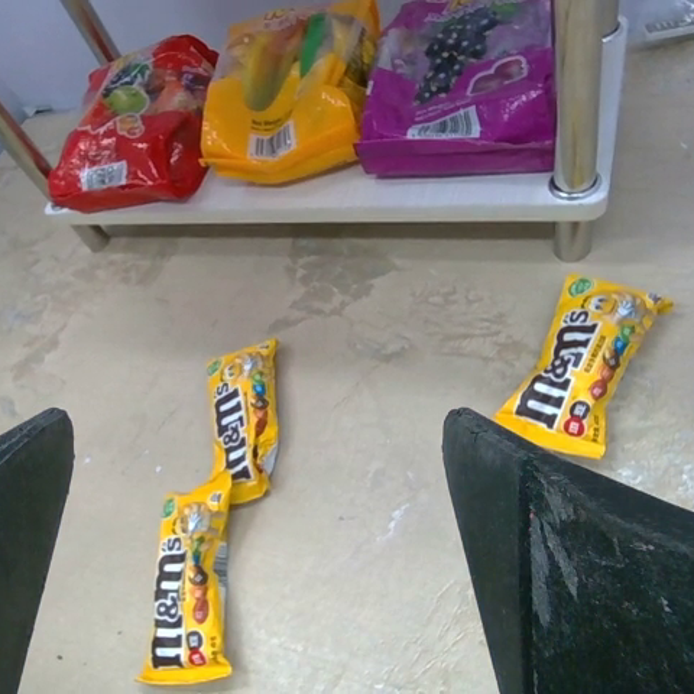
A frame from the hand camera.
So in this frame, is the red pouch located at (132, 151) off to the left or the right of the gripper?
Left.
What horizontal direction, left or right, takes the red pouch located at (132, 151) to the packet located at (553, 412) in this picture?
Right.
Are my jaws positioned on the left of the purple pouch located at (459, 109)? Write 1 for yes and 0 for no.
1
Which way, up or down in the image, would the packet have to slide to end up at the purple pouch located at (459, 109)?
Up.
